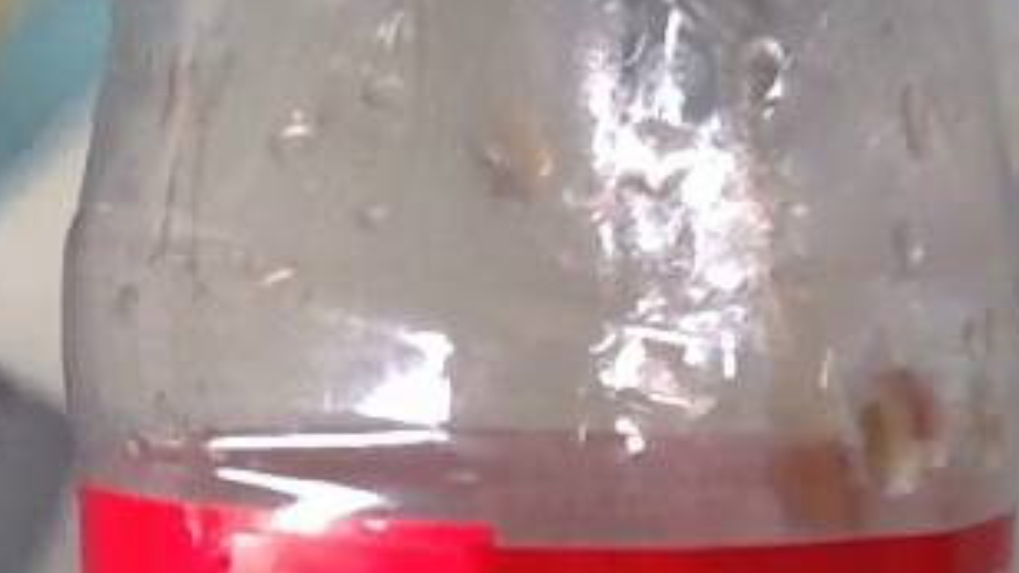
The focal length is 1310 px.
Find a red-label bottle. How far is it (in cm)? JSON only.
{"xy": [544, 336], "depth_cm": 5.8}
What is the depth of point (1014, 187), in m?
0.447
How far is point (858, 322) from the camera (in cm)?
6.1
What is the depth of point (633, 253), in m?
0.059
